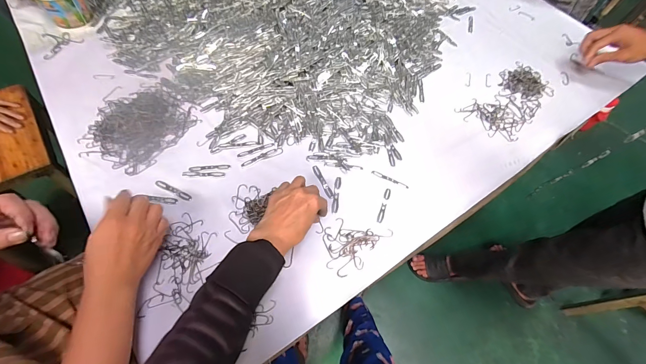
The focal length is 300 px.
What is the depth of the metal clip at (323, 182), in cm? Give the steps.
Endpoints: (313, 166), (332, 198)
True size ~ 6.7 cm
Size in the image = sqrt((332 - 313)**2 + (198 - 166)**2) = 37 px
Depth = focal length * true size / size in the image = 300 * 6.7 / 37 = 54.3 cm
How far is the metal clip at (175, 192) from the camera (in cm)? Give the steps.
Endpoints: (155, 182), (191, 199)
True size ~ 6.6 cm
Size in the image = sqrt((191 - 155)**2 + (199 - 182)**2) = 40 px
Depth = focal length * true size / size in the image = 300 * 6.6 / 40 = 49.5 cm
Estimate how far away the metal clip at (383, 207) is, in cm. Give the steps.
Endpoints: (388, 188), (378, 223)
True size ~ 6.1 cm
Size in the image = sqrt((388 - 378)**2 + (223 - 188)**2) = 36 px
Depth = focal length * true size / size in the image = 300 * 6.1 / 36 = 50.8 cm
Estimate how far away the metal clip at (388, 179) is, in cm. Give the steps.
Endpoints: (371, 171), (408, 188)
True size ~ 7.2 cm
Size in the image = sqrt((408 - 371)**2 + (188 - 171)**2) = 41 px
Depth = focal length * true size / size in the image = 300 * 7.2 / 41 = 52.7 cm
